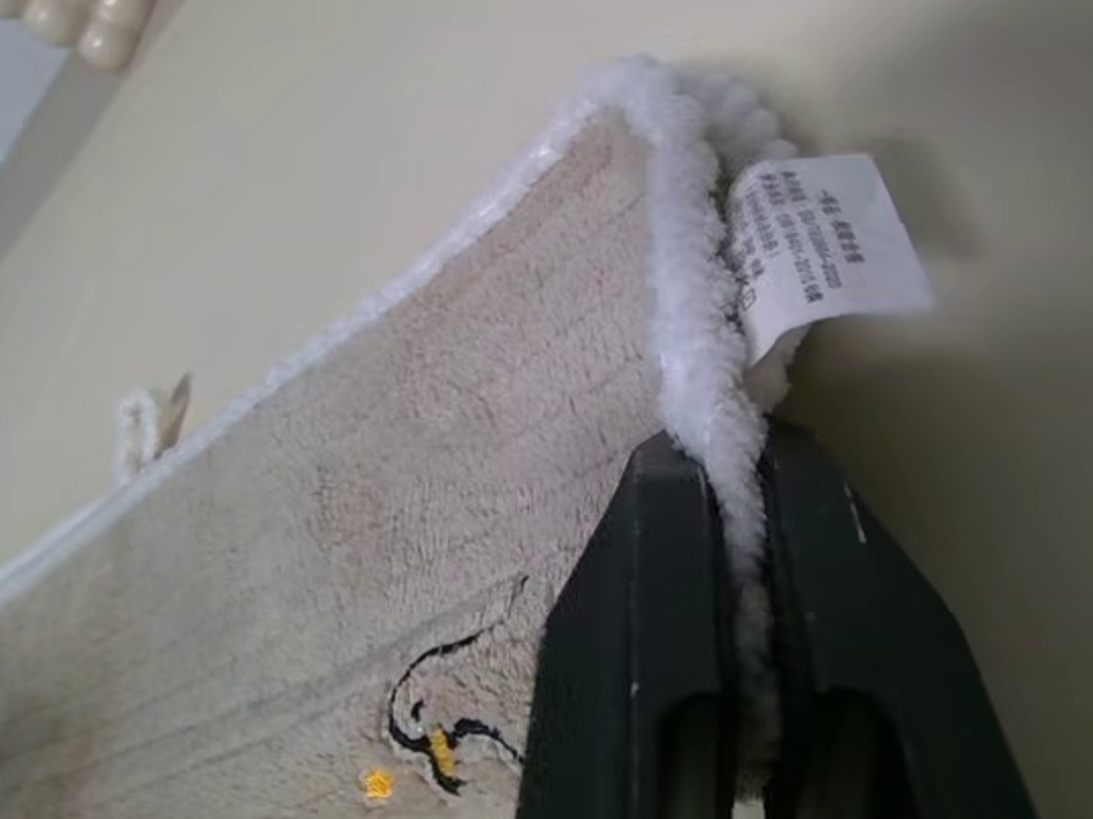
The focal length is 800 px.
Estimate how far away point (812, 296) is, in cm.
7.9
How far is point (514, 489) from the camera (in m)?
0.111
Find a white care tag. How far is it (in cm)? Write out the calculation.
Location: (822, 240)
Opposite edges: (737, 274), (900, 216)
Size in the image = √((900 - 737)² + (274 - 216)²) = 173 px
Real size ≈ 1.9 cm
Depth = focal length · real size / size in the image = 800 · 1.9 / 173 = 8.8 cm
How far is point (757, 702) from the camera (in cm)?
6.5
